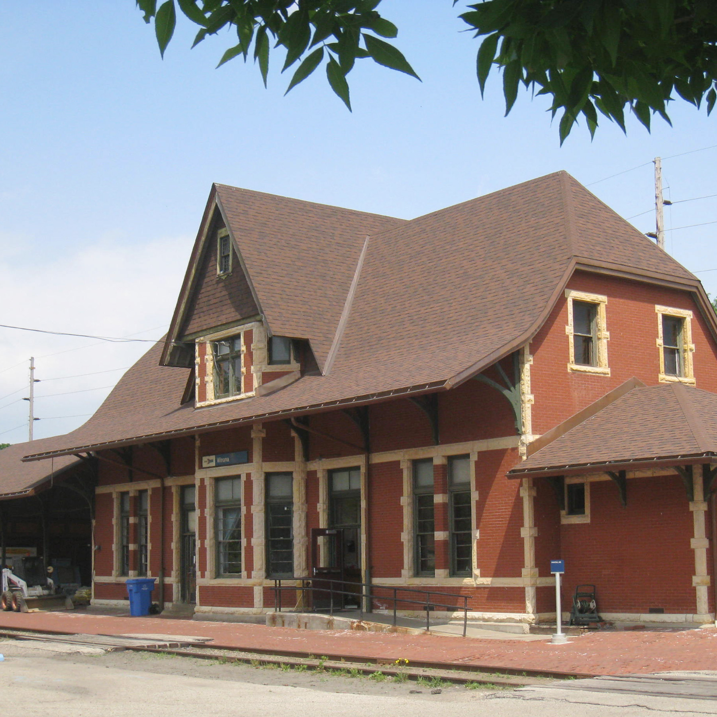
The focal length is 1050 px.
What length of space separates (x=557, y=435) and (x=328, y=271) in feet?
27.9

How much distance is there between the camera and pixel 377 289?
24.7 meters

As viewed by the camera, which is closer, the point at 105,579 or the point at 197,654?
the point at 197,654

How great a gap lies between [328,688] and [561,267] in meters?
10.1

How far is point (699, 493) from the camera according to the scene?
16750 millimetres

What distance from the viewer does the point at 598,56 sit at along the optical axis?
15.8ft

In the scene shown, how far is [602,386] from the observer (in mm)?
20391

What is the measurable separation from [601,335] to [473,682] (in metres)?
9.78

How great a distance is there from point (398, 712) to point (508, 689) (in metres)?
2.05

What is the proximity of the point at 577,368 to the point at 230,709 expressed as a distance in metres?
11.3

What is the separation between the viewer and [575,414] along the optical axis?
1967 centimetres

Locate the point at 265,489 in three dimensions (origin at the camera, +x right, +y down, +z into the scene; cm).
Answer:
(-205, 287, 2298)

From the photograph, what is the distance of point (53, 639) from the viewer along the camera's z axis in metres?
19.6

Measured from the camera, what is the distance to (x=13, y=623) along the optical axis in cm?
2280

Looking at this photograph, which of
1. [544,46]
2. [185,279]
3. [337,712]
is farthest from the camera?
[185,279]

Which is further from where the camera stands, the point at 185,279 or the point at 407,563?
the point at 185,279

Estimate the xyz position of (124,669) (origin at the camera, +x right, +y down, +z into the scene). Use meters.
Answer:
(-3.30, 4.39, 14.79)

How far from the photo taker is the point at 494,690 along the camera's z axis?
38.6 feet

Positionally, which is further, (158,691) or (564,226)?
(564,226)

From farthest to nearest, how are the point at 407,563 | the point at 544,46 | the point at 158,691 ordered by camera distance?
the point at 407,563 > the point at 158,691 > the point at 544,46

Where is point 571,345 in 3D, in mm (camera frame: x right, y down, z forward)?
(4038, -254, 19922)

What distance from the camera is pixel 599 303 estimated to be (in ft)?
67.3

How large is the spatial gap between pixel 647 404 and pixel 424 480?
15.0 feet
